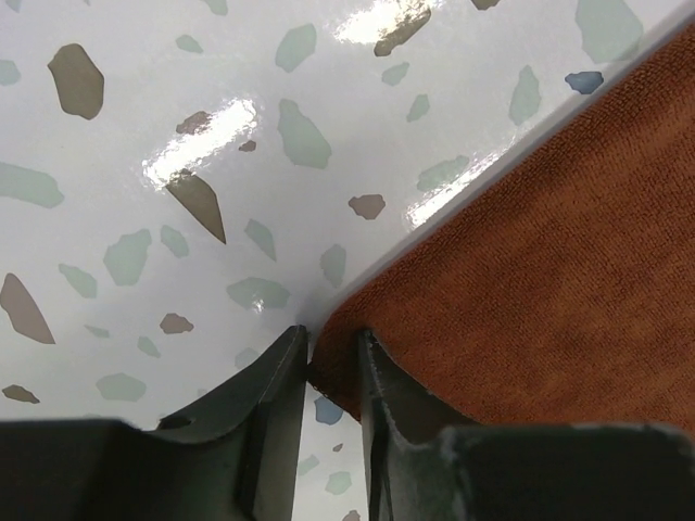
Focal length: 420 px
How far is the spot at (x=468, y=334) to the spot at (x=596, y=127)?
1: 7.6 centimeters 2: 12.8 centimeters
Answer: 1: 7.6 centimeters
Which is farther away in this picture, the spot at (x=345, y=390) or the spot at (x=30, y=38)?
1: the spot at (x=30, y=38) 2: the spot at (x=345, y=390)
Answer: 2: the spot at (x=345, y=390)
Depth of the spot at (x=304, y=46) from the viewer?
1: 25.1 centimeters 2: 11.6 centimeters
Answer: 2: 11.6 centimeters
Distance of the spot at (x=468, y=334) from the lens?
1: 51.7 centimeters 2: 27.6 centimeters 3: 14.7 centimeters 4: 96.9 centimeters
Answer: 3: 14.7 centimeters
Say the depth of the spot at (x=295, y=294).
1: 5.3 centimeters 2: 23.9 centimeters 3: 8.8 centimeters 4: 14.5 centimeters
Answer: 4: 14.5 centimeters
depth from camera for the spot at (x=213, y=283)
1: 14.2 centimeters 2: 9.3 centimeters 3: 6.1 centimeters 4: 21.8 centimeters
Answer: 1: 14.2 centimeters
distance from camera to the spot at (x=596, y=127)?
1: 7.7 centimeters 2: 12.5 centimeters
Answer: 2: 12.5 centimeters
